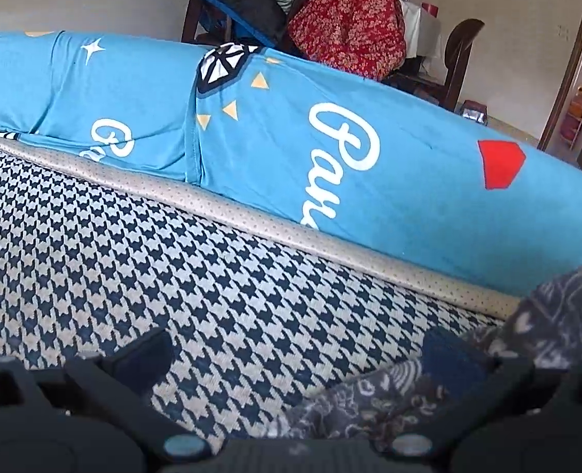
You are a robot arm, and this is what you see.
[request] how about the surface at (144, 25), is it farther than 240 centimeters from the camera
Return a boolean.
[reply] False
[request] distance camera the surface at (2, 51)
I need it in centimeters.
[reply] About 46.1 centimeters.
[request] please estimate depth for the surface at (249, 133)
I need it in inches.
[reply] About 16.2 inches.
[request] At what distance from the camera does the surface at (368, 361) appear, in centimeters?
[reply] About 30.3 centimeters.
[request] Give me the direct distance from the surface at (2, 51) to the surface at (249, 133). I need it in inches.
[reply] About 19.4 inches.
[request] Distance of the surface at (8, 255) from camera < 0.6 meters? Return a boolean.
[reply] True
